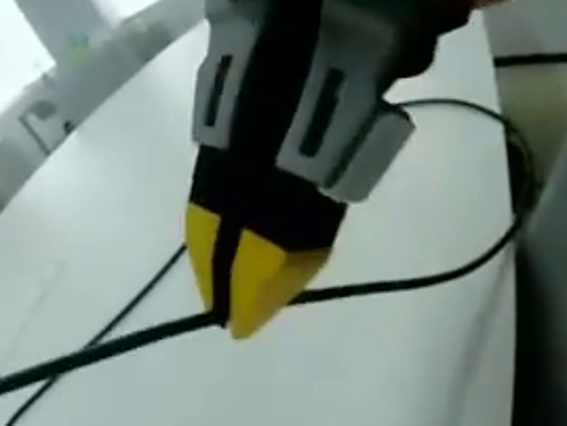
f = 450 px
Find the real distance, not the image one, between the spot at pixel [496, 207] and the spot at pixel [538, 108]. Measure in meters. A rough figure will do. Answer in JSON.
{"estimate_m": 1.7}
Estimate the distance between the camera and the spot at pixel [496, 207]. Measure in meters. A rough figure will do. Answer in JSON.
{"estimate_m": 0.3}
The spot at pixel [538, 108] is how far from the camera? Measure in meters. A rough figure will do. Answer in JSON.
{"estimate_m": 1.6}
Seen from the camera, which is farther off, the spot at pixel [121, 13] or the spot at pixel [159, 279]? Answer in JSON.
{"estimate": "spot at pixel [121, 13]"}
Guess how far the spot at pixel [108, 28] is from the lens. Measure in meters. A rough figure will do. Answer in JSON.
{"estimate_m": 2.5}
